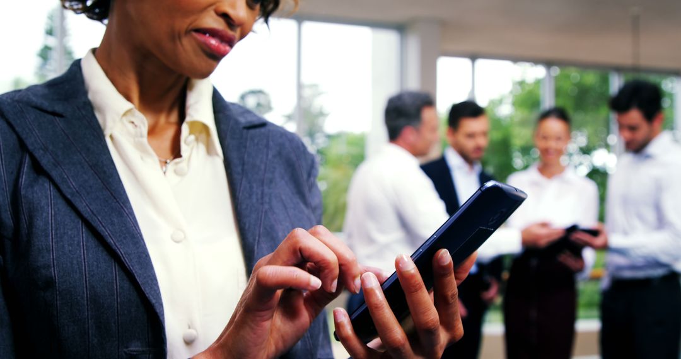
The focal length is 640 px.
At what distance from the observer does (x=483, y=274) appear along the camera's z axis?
11.4 ft

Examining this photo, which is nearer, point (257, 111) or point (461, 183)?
point (461, 183)

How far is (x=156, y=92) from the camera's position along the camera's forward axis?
3.54 ft

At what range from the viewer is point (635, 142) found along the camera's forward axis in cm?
344

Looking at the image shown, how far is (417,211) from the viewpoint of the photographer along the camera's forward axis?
2.79m

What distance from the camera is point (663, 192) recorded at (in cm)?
328

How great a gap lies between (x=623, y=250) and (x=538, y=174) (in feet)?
2.73

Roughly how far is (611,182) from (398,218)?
4.80ft

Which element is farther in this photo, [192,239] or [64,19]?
[64,19]

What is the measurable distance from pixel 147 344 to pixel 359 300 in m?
1.73

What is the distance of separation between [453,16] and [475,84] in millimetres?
1102

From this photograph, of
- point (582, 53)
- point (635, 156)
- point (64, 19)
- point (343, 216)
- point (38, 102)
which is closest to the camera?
point (38, 102)

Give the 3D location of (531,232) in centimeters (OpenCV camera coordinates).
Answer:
(97, 27, 326)

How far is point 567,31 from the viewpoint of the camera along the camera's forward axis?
6305 millimetres

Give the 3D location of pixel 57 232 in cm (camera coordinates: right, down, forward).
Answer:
(-38, 7, 86)

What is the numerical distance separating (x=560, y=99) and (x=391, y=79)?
2.15 m

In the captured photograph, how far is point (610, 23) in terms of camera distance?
6.05 metres

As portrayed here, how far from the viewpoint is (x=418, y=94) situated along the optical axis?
3352 mm

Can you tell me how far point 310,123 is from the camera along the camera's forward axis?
5.76 m

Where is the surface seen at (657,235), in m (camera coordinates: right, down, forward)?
(1.60, 0.28, 3.24)

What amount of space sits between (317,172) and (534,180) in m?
3.05

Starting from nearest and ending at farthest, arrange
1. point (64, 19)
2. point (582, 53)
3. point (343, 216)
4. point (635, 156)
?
point (635, 156) < point (64, 19) < point (343, 216) < point (582, 53)
